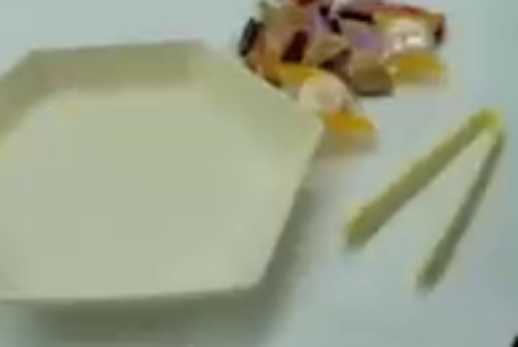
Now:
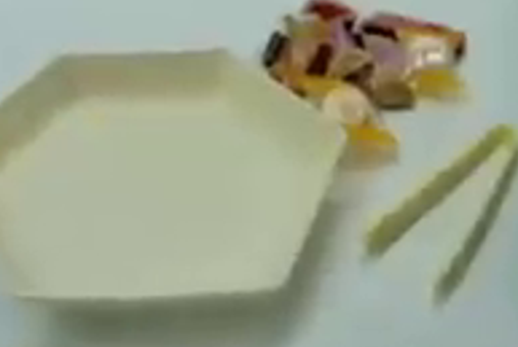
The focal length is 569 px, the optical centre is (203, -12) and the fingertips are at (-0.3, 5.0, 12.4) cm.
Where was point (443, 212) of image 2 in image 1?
[424, 200]
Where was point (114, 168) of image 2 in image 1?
[88, 164]
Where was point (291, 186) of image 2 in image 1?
[267, 178]
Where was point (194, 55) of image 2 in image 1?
[168, 46]
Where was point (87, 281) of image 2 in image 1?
[65, 281]
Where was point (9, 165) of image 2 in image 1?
out of view
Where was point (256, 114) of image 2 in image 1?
[230, 104]
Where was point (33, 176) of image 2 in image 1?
[6, 174]
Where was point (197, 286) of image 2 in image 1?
[174, 283]
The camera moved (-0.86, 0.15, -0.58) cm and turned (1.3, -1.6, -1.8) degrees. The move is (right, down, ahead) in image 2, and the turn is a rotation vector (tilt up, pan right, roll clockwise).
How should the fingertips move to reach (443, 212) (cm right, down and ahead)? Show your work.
In image 1: (424, 200)
Lens distortion: too large to triangulate
Estimated depth ≈ 28.6 cm
Right of the camera ≈ 13.8 cm
Down from the camera ≈ 12.8 cm
Offset = (right, down, depth) - fingertips = (13.8, 12.8, 28.6) - (-0.3, 5.0, 12.4) = (14.1, 7.8, 16.2) cm
Between the fingers? no
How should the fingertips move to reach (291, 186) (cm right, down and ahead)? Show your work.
In image 1: (267, 178)
Lens distortion: too large to triangulate
Estimated depth ≈ 30.7 cm
Right of the camera ≈ 5.0 cm
Down from the camera ≈ 11.3 cm
Offset = (right, down, depth) - fingertips = (5.0, 11.3, 30.7) - (-0.3, 5.0, 12.4) = (5.3, 6.3, 18.3) cm
Between the fingers? no
